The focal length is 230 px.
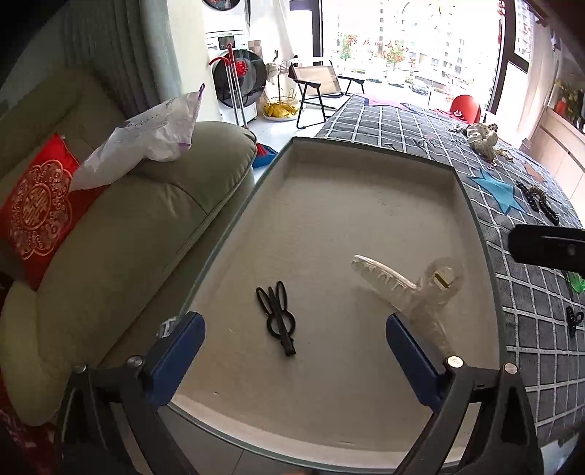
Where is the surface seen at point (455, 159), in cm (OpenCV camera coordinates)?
(28.0, -15.9, 29.7)

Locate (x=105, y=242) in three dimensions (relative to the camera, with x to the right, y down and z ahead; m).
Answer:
(-0.387, -0.016, 0.340)

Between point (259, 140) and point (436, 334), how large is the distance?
1.687m

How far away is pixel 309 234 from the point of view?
0.640ft

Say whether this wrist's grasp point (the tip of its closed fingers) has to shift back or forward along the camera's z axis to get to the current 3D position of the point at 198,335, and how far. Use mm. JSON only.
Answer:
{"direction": "back", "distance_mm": 32}

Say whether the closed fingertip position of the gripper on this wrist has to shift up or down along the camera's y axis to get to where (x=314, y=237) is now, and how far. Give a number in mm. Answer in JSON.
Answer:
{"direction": "up", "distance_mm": 46}

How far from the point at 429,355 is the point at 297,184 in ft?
0.689

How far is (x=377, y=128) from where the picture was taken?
1.170 feet

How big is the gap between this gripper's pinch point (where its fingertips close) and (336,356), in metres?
0.044

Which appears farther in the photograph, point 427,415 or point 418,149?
point 418,149

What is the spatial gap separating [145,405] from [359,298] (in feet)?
0.480

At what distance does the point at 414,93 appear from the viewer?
153.5 cm

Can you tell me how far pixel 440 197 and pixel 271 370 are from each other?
9.90 inches

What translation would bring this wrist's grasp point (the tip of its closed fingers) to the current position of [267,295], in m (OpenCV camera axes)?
(-0.020, -0.002, 0.030)

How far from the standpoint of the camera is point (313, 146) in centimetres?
25.9

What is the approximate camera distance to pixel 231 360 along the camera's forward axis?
13.2 centimetres

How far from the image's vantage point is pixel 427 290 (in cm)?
12.7

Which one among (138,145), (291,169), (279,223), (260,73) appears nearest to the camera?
(279,223)

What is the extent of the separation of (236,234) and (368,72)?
7.472 ft

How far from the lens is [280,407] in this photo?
11.4 centimetres

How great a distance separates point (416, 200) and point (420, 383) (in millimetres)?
206

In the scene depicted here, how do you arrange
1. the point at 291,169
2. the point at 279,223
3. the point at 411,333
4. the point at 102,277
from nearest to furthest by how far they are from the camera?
the point at 411,333, the point at 279,223, the point at 291,169, the point at 102,277

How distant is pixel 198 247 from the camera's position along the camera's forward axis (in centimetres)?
47.7

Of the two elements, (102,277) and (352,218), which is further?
(102,277)

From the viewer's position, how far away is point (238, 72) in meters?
1.210

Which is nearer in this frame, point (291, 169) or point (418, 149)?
point (291, 169)

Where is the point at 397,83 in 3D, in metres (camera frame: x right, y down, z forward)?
(0.962, -1.569, 1.529)
